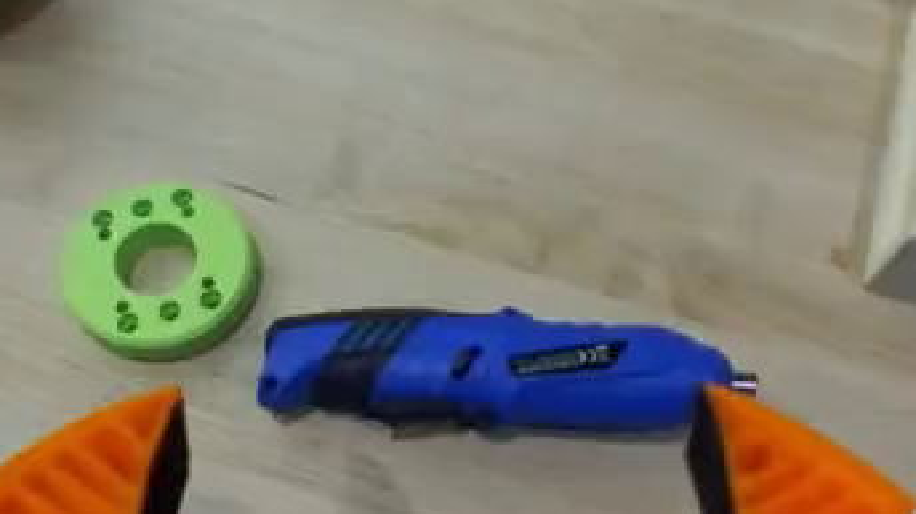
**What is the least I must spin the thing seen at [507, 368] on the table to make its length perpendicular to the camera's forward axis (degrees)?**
about 3°

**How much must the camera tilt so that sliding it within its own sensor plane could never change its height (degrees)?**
about 29°

